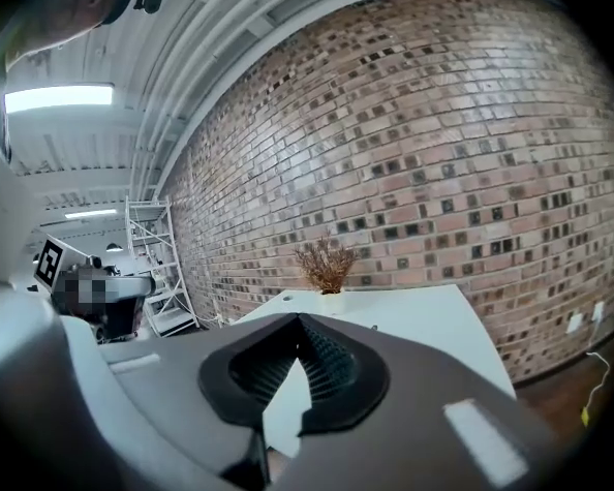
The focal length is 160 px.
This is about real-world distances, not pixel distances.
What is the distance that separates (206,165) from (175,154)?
3.684ft

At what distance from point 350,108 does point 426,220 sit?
21.50 inches

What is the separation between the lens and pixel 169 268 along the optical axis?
226.1 cm

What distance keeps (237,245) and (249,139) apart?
27.94 inches

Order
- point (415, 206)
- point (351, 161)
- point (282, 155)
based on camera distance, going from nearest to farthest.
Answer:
point (415, 206) → point (351, 161) → point (282, 155)

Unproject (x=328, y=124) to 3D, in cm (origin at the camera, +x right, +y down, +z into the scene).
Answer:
(9.9, -53.1, 58.3)

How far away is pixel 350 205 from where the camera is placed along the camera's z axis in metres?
0.616

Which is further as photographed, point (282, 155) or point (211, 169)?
point (211, 169)

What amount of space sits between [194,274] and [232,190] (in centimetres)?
123.3

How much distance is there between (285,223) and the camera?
0.793 metres

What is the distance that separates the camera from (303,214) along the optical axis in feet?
2.404

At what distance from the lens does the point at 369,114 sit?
49.3 cm

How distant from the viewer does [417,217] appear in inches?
19.77

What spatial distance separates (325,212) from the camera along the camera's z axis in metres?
0.677

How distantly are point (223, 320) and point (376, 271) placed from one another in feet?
4.972

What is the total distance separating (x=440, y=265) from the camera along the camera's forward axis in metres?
0.485

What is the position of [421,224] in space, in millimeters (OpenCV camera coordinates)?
(413, -70, 499)

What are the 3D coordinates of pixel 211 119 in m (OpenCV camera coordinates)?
(-0.836, -1.110, 1.005)

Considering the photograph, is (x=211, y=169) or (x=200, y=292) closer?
(x=211, y=169)

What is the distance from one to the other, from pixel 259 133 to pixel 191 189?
1.051 meters

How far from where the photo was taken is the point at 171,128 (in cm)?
129.0

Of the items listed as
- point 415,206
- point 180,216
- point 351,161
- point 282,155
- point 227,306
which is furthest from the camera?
point 180,216
